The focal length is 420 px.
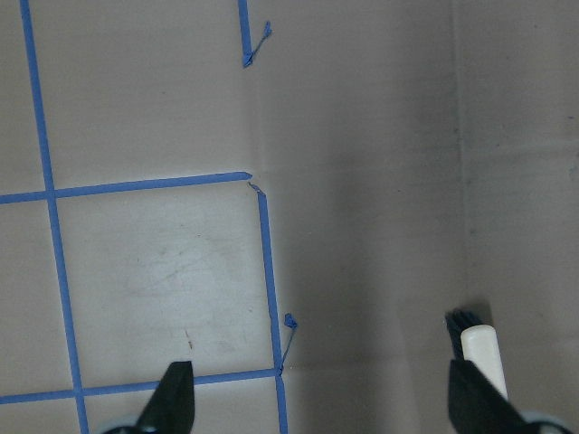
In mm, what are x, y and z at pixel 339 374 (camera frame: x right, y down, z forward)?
(51, 188, 502)

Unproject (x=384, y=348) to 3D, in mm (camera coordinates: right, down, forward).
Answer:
(104, 156, 502)

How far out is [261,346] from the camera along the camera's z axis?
49.4cm

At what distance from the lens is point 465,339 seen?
0.447 m

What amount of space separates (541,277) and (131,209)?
1.594 feet

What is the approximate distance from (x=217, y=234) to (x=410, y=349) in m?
0.265

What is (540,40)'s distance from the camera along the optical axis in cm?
47.3

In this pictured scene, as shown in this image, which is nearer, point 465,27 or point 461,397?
point 461,397

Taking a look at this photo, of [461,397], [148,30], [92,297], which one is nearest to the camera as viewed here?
[461,397]

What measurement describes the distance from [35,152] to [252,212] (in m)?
0.248

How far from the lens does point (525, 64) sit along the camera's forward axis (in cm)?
47.6

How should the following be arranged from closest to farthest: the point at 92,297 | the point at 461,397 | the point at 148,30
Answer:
1. the point at 461,397
2. the point at 148,30
3. the point at 92,297

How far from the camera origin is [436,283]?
1.633 feet

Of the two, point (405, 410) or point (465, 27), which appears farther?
point (405, 410)

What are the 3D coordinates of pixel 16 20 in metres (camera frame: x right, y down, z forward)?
(-0.297, -0.209, 0.446)

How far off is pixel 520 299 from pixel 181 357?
40.6 cm

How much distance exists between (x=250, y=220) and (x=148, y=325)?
16.9 centimetres

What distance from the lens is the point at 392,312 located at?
49.8 cm

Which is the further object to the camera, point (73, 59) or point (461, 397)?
point (73, 59)

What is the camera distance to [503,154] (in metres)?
0.487

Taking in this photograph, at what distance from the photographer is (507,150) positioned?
487 mm

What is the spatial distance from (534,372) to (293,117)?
1.382 feet

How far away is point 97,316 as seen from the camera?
48.5 cm
